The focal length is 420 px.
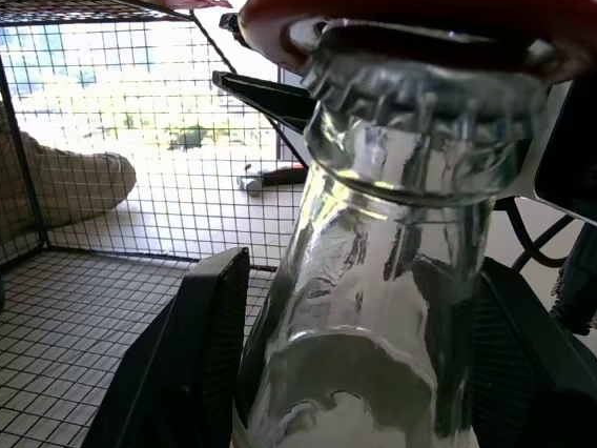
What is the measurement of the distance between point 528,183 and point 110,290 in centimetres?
31.1

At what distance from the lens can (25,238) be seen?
15.62 inches

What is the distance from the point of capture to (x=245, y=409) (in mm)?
79

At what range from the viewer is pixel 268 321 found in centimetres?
7.9

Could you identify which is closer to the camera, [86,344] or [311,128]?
[311,128]

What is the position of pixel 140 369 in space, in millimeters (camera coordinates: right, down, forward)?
(-25, 23, 64)

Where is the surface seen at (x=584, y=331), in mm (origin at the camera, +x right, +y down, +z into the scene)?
(82, 31, 117)

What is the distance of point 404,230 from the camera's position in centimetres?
7.3

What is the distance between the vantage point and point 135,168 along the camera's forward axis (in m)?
0.59

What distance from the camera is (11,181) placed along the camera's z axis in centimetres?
38.4

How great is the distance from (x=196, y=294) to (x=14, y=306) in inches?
12.04

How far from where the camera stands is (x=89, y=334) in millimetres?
277

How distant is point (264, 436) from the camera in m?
0.08

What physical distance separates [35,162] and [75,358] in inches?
9.67

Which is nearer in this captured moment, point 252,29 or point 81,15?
point 252,29

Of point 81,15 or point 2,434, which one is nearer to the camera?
point 2,434

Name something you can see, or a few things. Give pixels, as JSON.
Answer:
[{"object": "small clear glass bottle", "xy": [387, 294]}]

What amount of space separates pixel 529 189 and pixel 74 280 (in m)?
0.35
